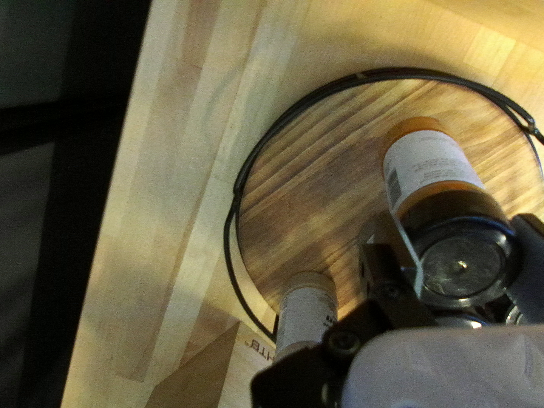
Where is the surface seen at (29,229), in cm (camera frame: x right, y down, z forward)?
(-31.4, 3.3, 53.3)

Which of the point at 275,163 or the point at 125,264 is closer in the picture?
the point at 275,163

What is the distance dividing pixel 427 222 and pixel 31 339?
0.686 meters

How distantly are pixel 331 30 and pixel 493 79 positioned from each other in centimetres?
12.1

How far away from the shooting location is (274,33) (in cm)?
27.8

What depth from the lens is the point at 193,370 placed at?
1.184 feet

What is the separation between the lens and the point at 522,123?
26.7 centimetres

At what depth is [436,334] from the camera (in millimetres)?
78

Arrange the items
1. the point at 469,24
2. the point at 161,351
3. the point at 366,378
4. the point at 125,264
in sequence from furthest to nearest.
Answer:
the point at 161,351
the point at 125,264
the point at 469,24
the point at 366,378

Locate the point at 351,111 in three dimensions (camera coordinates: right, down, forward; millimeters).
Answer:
(54, -62, 267)

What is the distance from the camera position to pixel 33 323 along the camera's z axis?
0.625 meters

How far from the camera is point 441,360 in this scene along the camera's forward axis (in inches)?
2.85

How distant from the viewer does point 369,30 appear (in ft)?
0.891

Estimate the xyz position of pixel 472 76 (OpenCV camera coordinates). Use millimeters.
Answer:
(143, -91, 276)

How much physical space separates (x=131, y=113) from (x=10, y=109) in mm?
220

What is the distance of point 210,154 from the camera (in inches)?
12.33

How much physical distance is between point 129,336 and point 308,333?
0.217 m

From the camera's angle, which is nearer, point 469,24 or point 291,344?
point 291,344

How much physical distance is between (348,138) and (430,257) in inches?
5.73

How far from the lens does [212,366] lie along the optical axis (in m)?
0.337

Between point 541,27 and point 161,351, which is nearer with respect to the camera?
point 541,27

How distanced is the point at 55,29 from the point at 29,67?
0.052 metres

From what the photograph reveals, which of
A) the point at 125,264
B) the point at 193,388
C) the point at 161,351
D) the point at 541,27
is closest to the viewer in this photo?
the point at 541,27
